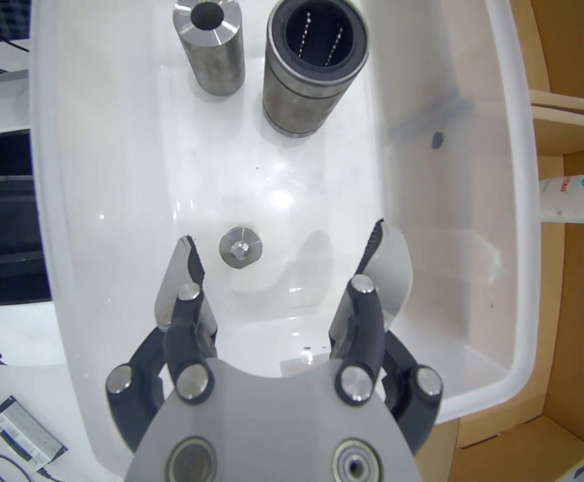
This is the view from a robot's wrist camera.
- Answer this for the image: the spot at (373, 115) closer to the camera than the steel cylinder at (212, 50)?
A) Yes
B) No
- B
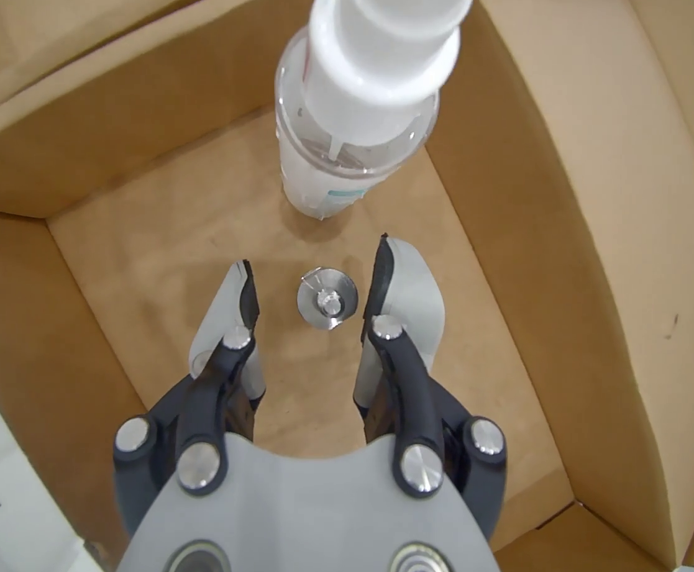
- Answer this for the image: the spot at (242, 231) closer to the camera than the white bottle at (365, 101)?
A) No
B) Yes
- A
